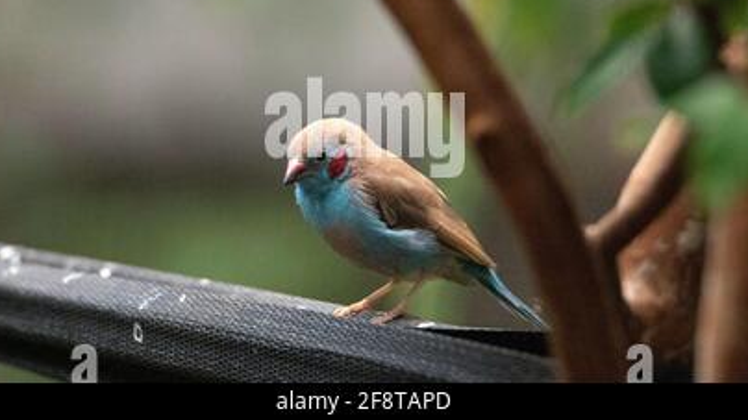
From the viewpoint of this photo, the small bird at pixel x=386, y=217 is 32 in away.
